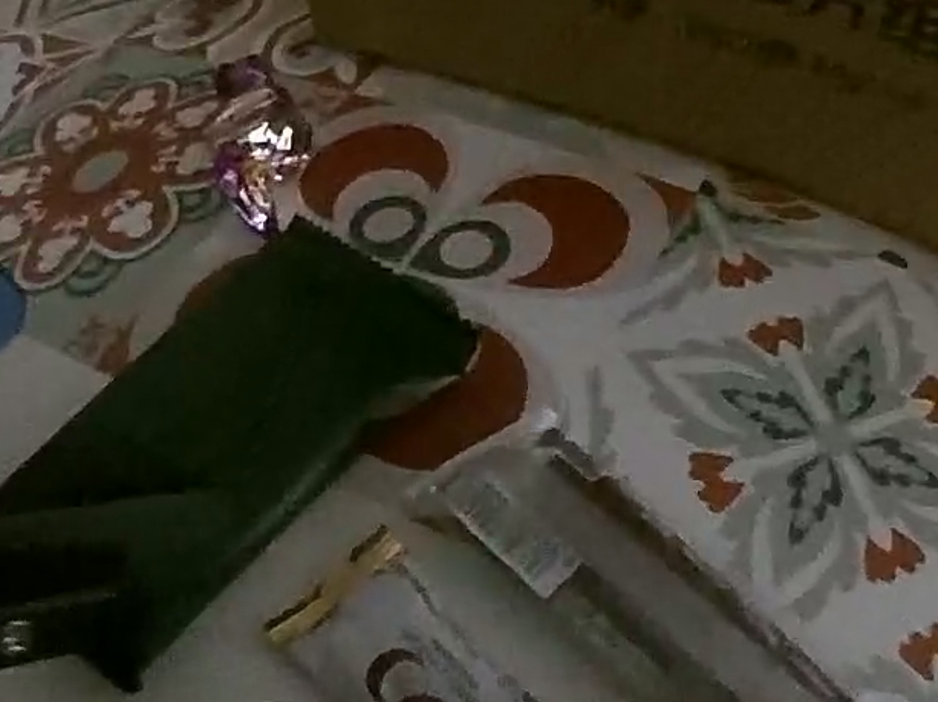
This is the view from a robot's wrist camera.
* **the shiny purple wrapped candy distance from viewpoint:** 0.207 metres
